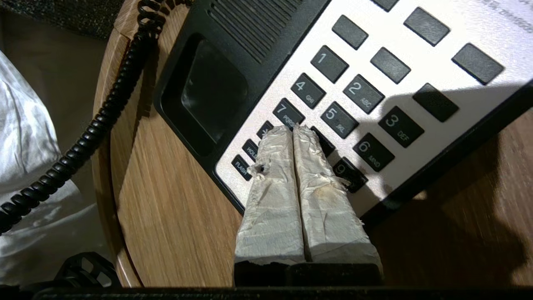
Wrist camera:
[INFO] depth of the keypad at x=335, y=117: 12 centimetres
